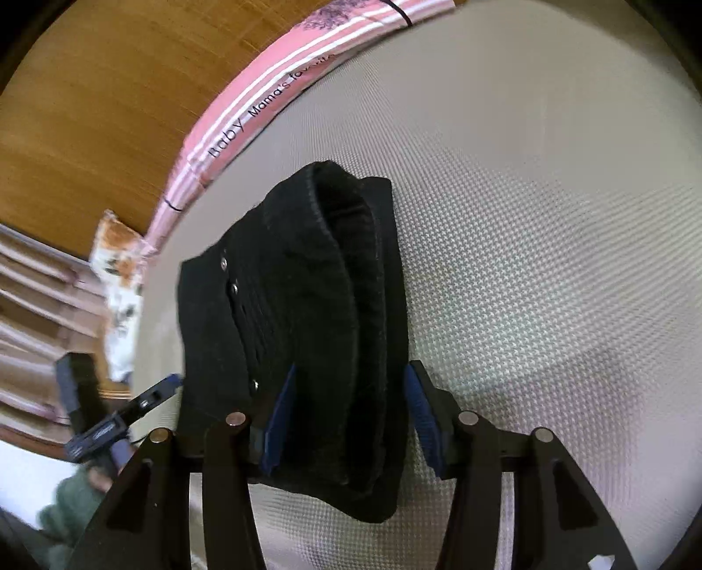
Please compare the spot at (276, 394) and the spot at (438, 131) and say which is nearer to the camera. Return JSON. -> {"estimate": "spot at (276, 394)"}
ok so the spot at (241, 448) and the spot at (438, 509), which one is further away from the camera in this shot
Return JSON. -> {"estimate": "spot at (438, 509)"}
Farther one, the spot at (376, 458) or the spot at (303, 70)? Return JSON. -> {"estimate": "spot at (303, 70)"}
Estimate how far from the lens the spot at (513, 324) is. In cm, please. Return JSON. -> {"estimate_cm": 10.4}
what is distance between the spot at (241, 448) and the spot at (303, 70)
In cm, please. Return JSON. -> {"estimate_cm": 44.0}
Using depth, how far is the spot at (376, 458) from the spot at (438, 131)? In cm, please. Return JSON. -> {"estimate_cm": 20.3}
